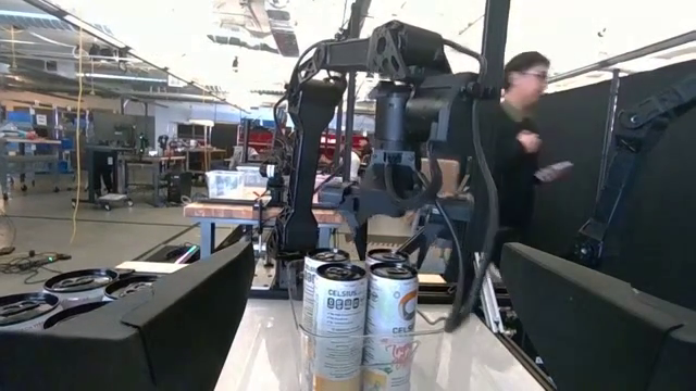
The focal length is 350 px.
> I'm trying to figure out if the surface at (129,288) or the surface at (22,176) is closer to the camera. Which? Answer in a sentence.
The surface at (129,288) is in front.
> Estimate depth: the surface at (244,356). [cm] Answer in a sentence.
The camera is 48.7 cm from the surface at (244,356).
> What is the true 3D distance from the surface at (129,288) to the surface at (613,216) (cm)? Tell me briefly.
About 81.4 cm apart.
> Which is nearer to us in this shot, the surface at (27,61) or the surface at (620,318)? Answer in a sentence.
It looks like the surface at (620,318) is nearer.
